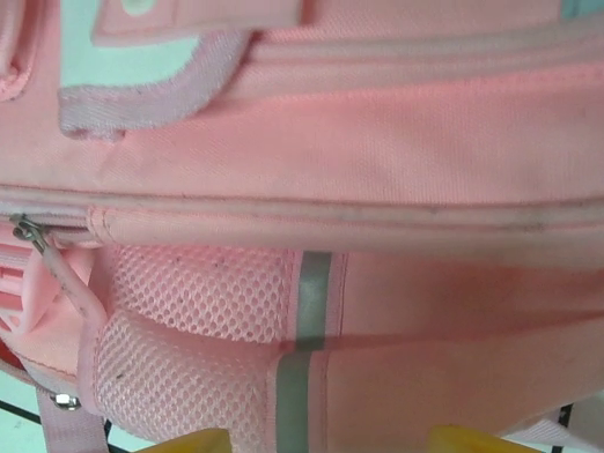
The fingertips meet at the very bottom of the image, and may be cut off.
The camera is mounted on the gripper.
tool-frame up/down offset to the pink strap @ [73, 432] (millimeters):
95 down
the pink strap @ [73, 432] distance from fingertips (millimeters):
185
